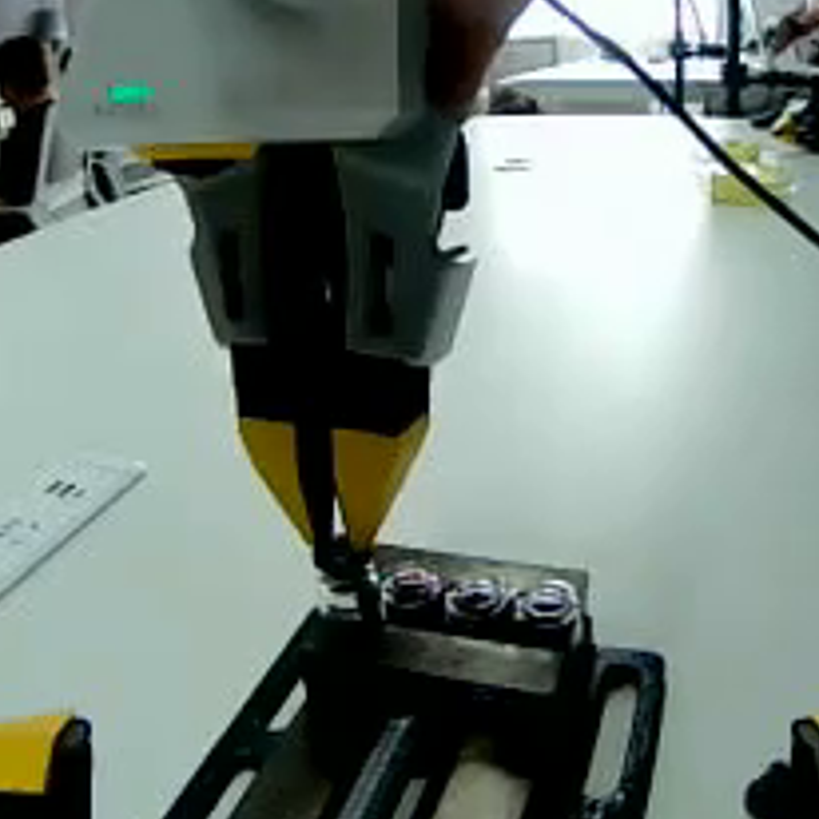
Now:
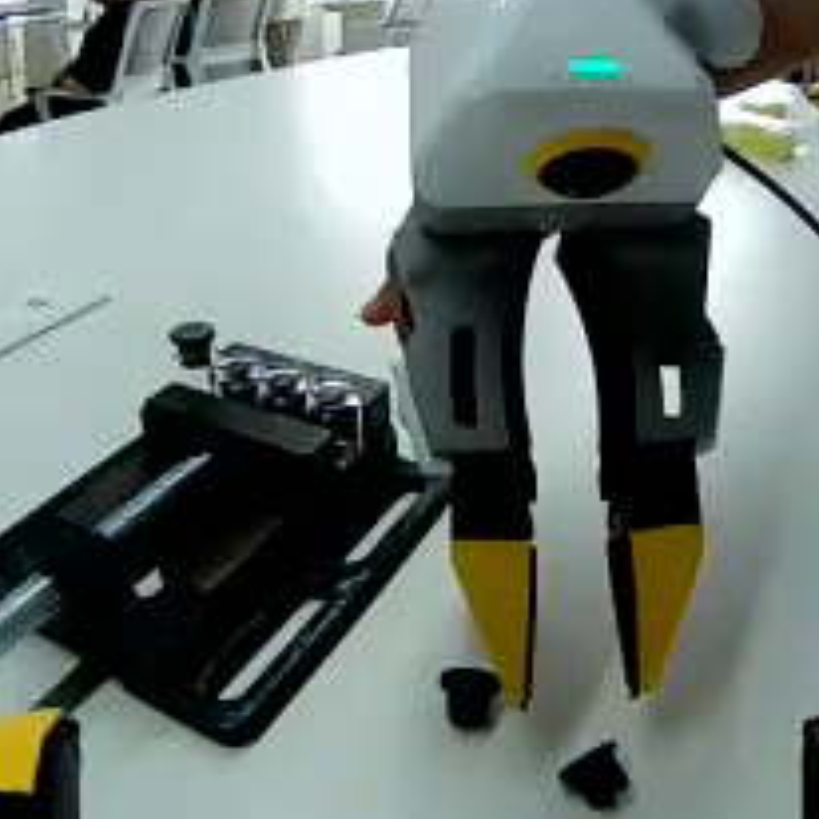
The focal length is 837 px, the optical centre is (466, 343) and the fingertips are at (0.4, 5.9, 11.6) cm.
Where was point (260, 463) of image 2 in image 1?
[478, 706]
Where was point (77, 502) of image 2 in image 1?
[244, 789]
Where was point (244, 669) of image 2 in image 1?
out of view
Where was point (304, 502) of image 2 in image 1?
[538, 750]
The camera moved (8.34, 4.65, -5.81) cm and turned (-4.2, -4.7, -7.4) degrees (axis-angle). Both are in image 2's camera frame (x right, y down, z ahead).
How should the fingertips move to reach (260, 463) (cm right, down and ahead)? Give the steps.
Match in image 1: (478, 706)
Lens distortion: large, but it mostly cancels out here
With the camera's turn undone = (478, 706) rotated by (4.2, 4.7, 7.4) degrees = (504, 639)
Disparity in x = 504 - 260 = 244 px
Pixels from centre = 504 - 466 = 38 px
Depth = (focal length * move right - pixels from centre * move ahead) / disparity = (837 * 8.34 - 38 * (-5.81)) / 244 = (6980.58 - (-220.78)) / 244 = 7201.36 / 244 = 29.5 cm
Right of the camera ~ -7.5 cm
Down from the camera ~ 4.3 cm
From the fingertips = (right, down, depth) - fingertips = (-7.5, 4.3, 29.5) - (0.4, 5.9, 11.6) = (-7.9, -1.6, 17.9) cm
Between the fingers? no
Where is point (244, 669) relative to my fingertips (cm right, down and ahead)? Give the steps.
Match in image 1: out of view, so can't triangulate
Depth ~ 24.4 cm
Right of the camera ~ -7.0 cm
Down from the camera ~ 10.3 cm
From the fingertips = (right, down, depth) - fingertips = (-7.0, 10.3, 24.4) - (0.4, 5.9, 11.6) = (-7.4, 4.4, 12.8) cm
Between the fingers? no
